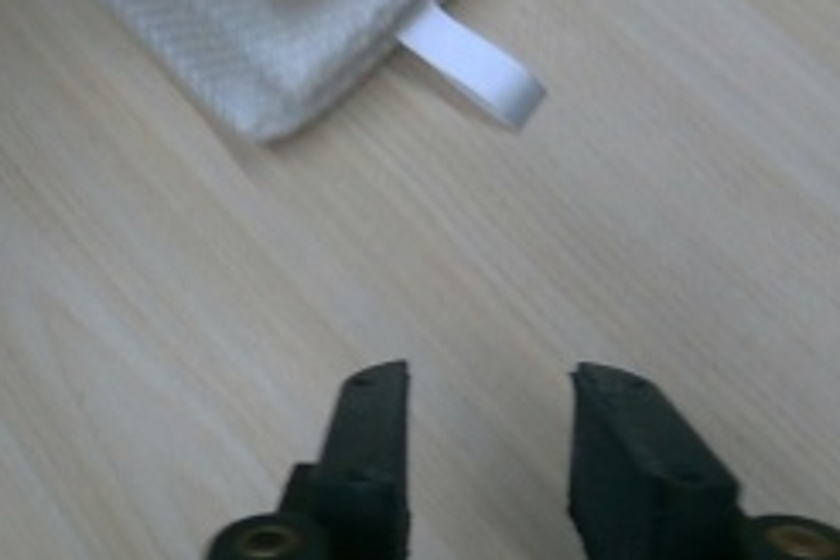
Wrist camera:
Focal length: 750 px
From this photo, how wide is the small white loop tag? Tell me briefly.
Answer:
Just about 0.4 in.
How far is the small white loop tag from where the picture was taken? Tell me briefly.
Answer:
5.9 in, roughly.
